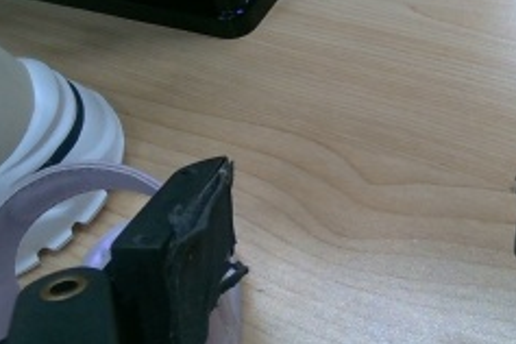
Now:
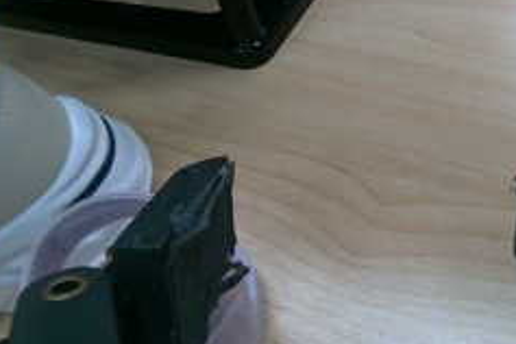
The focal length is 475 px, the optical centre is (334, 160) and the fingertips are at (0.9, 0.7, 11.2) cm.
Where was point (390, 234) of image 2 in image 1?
[378, 214]
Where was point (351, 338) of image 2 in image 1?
[334, 323]
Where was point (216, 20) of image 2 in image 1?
out of view
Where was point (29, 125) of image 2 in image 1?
out of view
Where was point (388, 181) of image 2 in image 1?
[376, 160]
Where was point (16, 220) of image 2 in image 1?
out of view
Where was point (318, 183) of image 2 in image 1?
[302, 160]
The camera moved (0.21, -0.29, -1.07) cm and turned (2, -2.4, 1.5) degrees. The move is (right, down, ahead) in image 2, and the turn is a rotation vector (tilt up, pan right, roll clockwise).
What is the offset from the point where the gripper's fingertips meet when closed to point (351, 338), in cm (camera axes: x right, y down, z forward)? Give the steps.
Match in image 1: (334, 323)
Lens distortion: small
With the camera's turn undone = (334, 323) rotated by (-2, 2.4, -1.5) degrees = (359, 342)
Shift in x = 359 − 351 = 8 px, too small to triangulate
Depth ≈ 15.9 cm
Right of the camera = (x − centre x) × depth ÷ focal length = (351 − 334) × 15.9 ÷ 475 = 0.6 cm
Down from the camera = (y − centre y) × depth ÷ focal length = (338 − 160) × 15.9 ÷ 475 = 6.0 cm
From the fingertips = (right, down, depth) − fingertips = (0.6, 6.0, 15.9) − (0.9, 0.7, 11.2) = (-0.3, 5.3, 4.7) cm
Between the fingers? no
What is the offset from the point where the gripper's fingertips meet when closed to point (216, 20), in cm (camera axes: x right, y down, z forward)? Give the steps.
Match in image 1: out of view, so can't triangulate
Depth ≈ 27.2 cm
Right of the camera = (x − centre x) × depth ÷ focal length = (216 − 334) × 27.2 ÷ 475 = -6.8 cm
Down from the camera = (y − centre y) × depth ÷ focal length = (20 − 160) × 27.2 ÷ 475 = -8.0 cm
From the fingertips = (right, down, depth) − fingertips = (-6.8, -8.0, 27.2) − (0.9, 0.7, 11.2) = (-7.7, -8.7, 16.0) cm
Between the fingers? no
